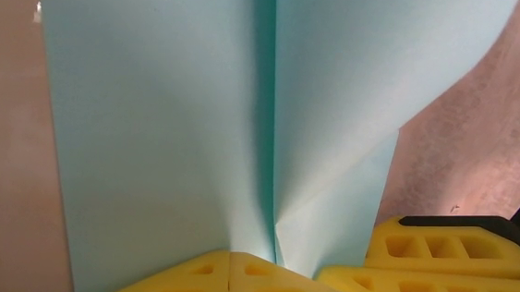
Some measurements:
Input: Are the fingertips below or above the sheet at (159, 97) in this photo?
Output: below
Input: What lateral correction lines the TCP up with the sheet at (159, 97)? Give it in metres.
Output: left: 0.012 m
